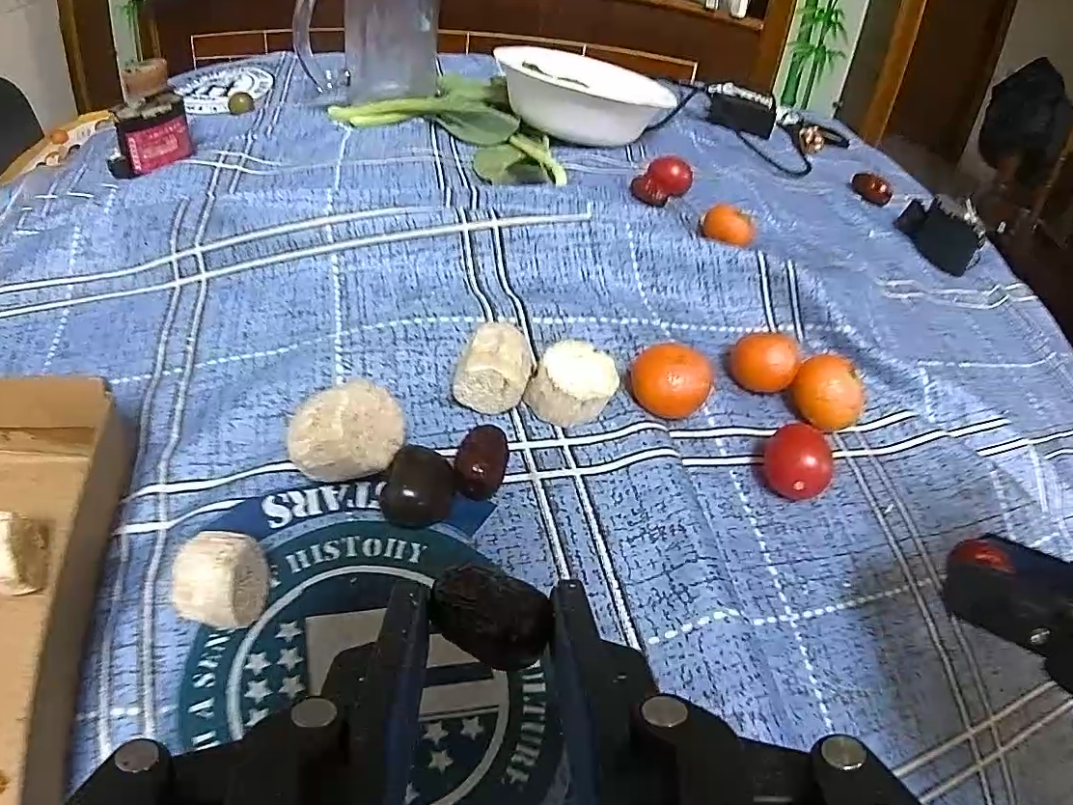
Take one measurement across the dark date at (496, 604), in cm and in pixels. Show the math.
Real span ≈ 1.9 cm
Edge pixels: (469, 654), (512, 576)
Span in pixels = √((512 − 469)² + (654 − 576)²) = 89 px
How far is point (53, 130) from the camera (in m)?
0.915
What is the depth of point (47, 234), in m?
0.269
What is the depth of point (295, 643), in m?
0.170
